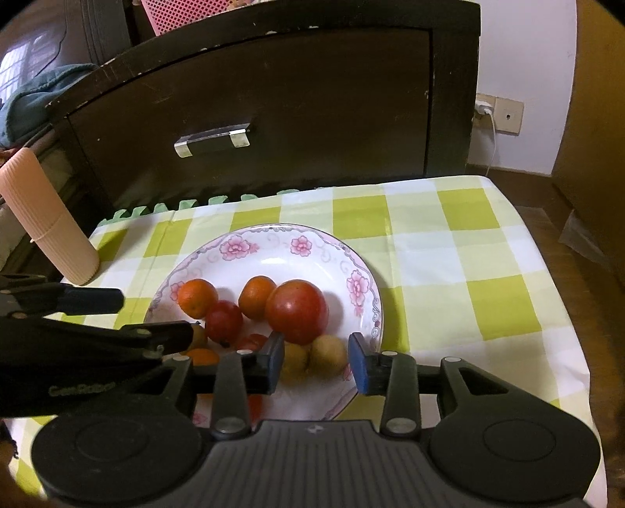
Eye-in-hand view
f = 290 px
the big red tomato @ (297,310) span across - 4 cm
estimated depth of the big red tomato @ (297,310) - 18 cm
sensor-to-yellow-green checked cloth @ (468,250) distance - 23 cm
